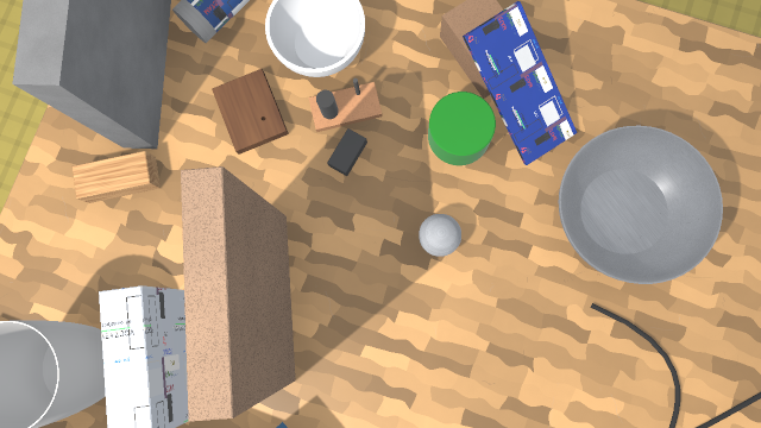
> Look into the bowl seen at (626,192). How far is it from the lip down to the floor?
About 4.5 cm
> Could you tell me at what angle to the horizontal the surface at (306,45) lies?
About 0 deg
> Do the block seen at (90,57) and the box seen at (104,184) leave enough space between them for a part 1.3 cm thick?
No
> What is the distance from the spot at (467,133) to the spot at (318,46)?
About 18.0 cm
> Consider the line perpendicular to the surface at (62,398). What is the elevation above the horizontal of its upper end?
About 0 deg
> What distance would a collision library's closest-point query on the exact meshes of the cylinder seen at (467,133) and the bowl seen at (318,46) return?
About 8.9 cm
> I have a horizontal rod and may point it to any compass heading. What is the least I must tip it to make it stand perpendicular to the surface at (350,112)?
About 90 deg
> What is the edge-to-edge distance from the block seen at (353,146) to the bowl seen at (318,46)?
About 5.3 cm
